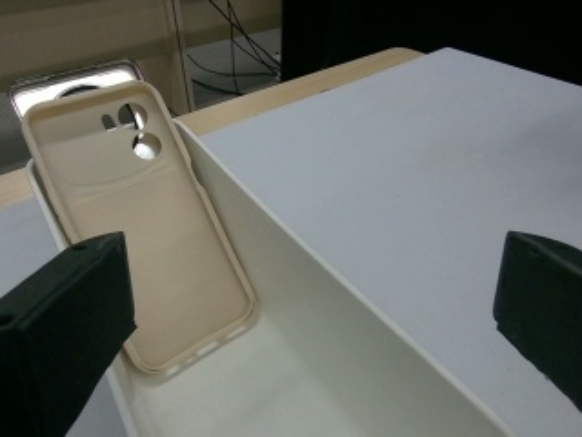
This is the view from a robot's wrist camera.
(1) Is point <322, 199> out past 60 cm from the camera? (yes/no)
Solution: No
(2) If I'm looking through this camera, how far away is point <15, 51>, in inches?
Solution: 51.5 in
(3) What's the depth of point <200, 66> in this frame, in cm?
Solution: 222.2 cm
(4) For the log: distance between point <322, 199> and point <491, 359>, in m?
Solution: 0.183 m
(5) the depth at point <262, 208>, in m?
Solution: 0.196 m
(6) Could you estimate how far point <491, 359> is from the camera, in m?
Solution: 0.242 m
